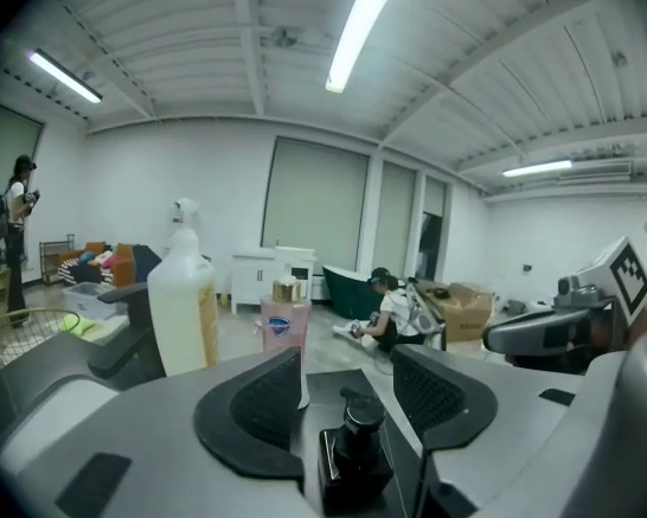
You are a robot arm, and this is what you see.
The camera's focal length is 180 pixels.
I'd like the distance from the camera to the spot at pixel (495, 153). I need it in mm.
1916
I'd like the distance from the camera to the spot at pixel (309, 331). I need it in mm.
1967
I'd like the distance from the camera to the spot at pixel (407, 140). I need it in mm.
2575
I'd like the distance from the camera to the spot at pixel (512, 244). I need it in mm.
2658
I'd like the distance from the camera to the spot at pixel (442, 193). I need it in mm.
3204
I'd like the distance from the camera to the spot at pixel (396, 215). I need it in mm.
3081
